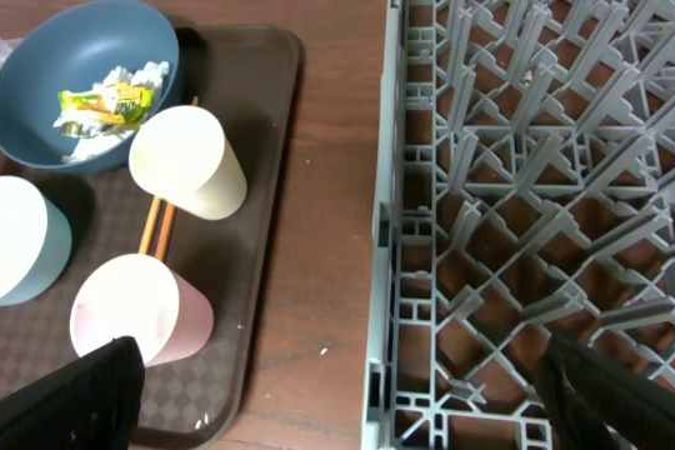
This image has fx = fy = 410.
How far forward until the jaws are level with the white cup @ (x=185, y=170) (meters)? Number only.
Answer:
0.216
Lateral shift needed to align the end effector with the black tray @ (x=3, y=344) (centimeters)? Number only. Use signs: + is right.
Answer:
-29.9
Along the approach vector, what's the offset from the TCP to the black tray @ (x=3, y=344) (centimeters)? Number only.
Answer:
20.9
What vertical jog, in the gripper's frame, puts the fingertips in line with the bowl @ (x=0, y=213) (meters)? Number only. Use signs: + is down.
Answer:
0.078
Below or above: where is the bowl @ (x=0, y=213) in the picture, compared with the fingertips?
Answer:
above
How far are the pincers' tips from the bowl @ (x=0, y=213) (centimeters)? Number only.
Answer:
42.8
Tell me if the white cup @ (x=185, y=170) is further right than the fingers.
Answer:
no
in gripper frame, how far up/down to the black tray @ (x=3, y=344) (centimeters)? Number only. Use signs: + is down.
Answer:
17.8
